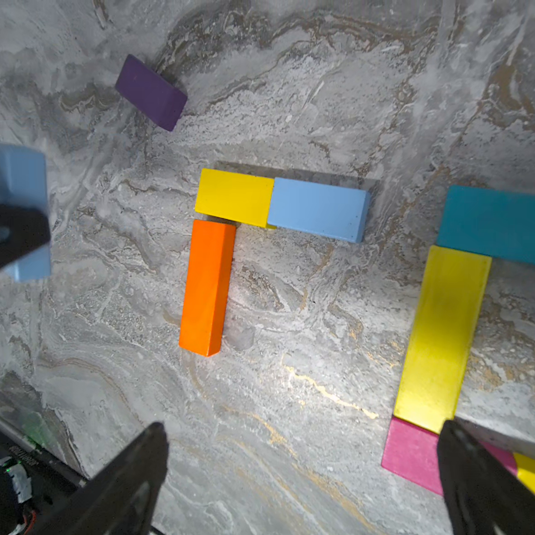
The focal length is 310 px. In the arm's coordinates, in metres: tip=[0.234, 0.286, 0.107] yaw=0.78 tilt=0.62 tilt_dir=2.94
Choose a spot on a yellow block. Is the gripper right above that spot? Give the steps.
Yellow block: pixel (456, 271)
Going straight down, the gripper lands at: (369, 363)
Gap right in the picture ~ 0.048 m
Gap up in the picture ~ 0.051 m
Picture right, in the arm's axes = (cos(yaw), sin(yaw)) = (cos(0.78), sin(0.78)) = (0.711, 0.703)
Picture up, in the arm's axes = (-sin(yaw), cos(yaw)) = (-0.703, 0.711)
Move = gap right * picture right + gap up * picture up = 0.048 * (0.711, 0.703) + 0.051 * (-0.703, 0.711) = (-0.002, 0.070) m
Goal = tip + move = (0.234, 0.286) + (-0.002, 0.070) = (0.232, 0.356) m
Length of the move = sqrt((-0.002)**2 + 0.070**2) = 0.070 m
Lined up (within 0.02 m)? 0.070 >= 0.02, so no
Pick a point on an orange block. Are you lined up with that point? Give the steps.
Orange block: pixel (211, 250)
Going straight down, the gripper lands at: (369, 363)
Gap right in the picture ~ -0.108 m
Gap up in the picture ~ 0.066 m
Picture right, in the arm's axes = (cos(yaw), sin(yaw)) = (cos(0.78), sin(0.78)) = (0.711, 0.703)
Picture up, in the arm's axes = (-sin(yaw), cos(yaw)) = (-0.703, 0.711)
Move = gap right * picture right + gap up * picture up = -0.108 * (0.711, 0.703) + 0.066 * (-0.703, 0.711) = (-0.123, -0.029) m
Goal = tip + move = (0.234, 0.286) + (-0.123, -0.029) = (0.111, 0.257) m
Length of the move = sqrt((-0.123)**2 + (-0.029)**2) = 0.126 m
Lined up (within 0.02 m)? 0.126 >= 0.02, so no
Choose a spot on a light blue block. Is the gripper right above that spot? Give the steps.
Light blue block: pixel (17, 165)
Going straight down, the gripper lands at: (369, 363)
Gap right in the picture ~ -0.157 m
Gap up in the picture ~ 0.100 m
Picture right, in the arm's axes = (cos(yaw), sin(yaw)) = (cos(0.78), sin(0.78)) = (0.711, 0.703)
Picture up, in the arm's axes = (-sin(yaw), cos(yaw)) = (-0.703, 0.711)
Move = gap right * picture right + gap up * picture up = -0.157 * (0.711, 0.703) + 0.100 * (-0.703, 0.711) = (-0.182, -0.039) m
Goal = tip + move = (0.234, 0.286) + (-0.182, -0.039) = (0.052, 0.247) m
Length of the move = sqrt((-0.182)**2 + (-0.039)**2) = 0.186 m
Lined up (within 0.02 m)? 0.186 >= 0.02, so no
